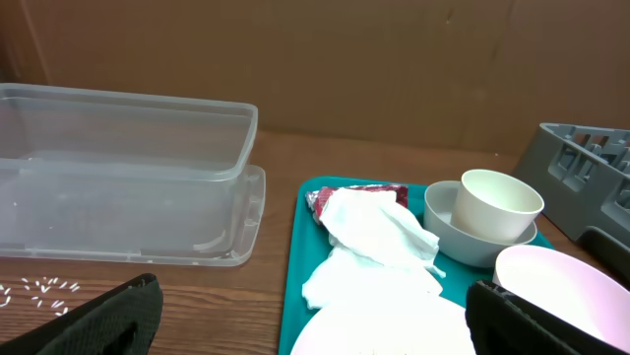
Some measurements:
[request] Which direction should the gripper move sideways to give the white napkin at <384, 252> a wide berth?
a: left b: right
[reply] a
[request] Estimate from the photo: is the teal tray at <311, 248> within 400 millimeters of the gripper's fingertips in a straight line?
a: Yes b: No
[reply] a
